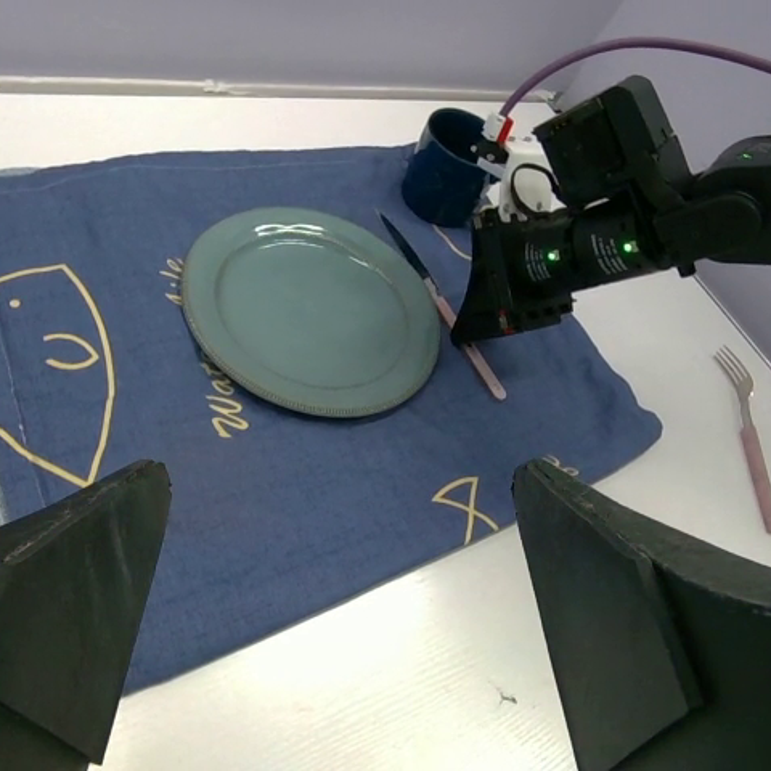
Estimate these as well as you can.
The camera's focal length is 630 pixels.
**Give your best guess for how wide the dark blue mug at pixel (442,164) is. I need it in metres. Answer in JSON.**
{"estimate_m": 0.077}

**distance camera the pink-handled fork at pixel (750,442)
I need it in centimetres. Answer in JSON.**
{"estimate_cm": 63.3}

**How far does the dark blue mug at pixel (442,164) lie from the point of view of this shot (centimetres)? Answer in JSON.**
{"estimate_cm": 60.0}

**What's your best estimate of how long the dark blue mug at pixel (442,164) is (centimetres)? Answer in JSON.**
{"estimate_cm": 11.6}

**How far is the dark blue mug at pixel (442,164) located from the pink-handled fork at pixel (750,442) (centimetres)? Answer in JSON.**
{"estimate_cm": 41.8}

